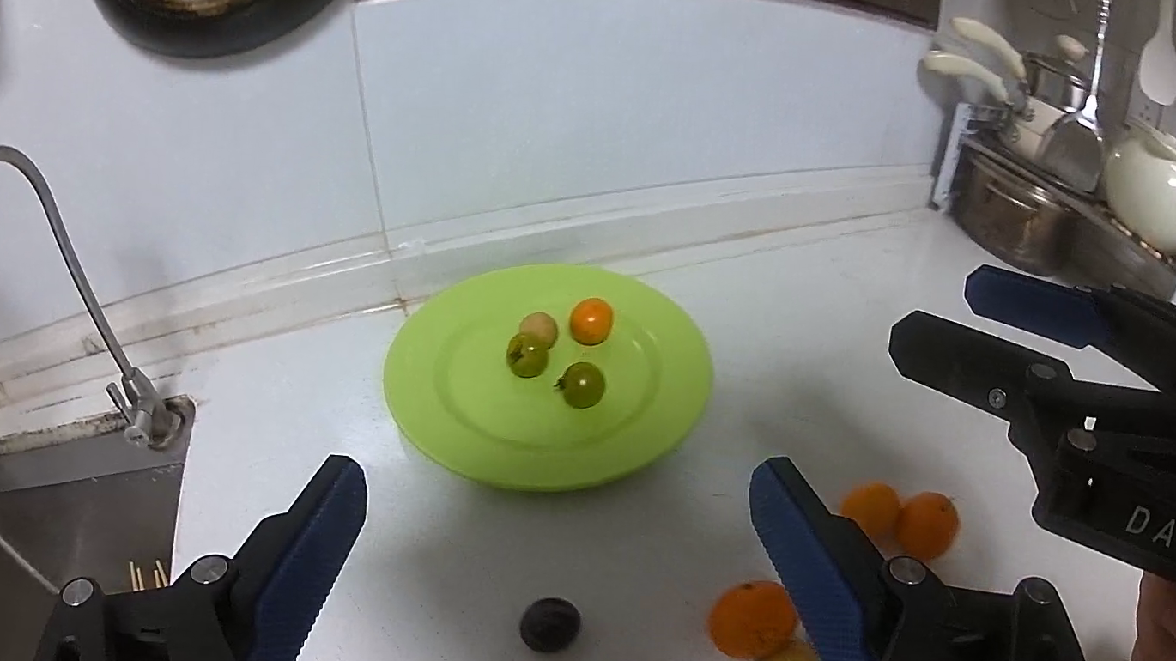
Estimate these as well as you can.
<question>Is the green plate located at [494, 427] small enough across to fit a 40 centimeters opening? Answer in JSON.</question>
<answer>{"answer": true}</answer>
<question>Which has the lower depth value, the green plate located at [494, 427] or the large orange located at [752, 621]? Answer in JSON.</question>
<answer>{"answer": "large orange"}</answer>
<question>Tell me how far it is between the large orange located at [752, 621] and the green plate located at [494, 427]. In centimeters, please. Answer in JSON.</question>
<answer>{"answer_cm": 19.0}</answer>
